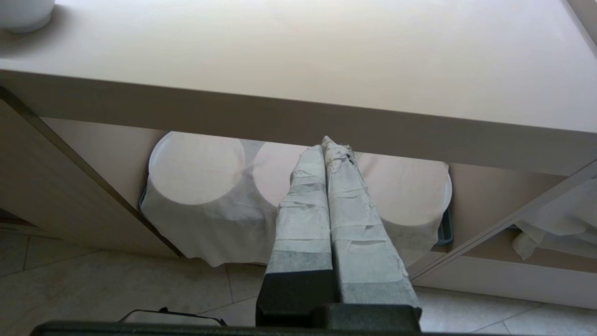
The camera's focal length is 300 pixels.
real distance point (x=516, y=26) to the cabinet near (x=70, y=187) (m) = 0.87
the cabinet near (x=70, y=187) depth from viewpoint (m) = 0.63
point (x=31, y=168) camera range (m) = 0.57
nearest pick (point (x=516, y=26), point (x=24, y=63)) = point (x=24, y=63)
point (x=109, y=257) z distance from camera (m) = 1.12
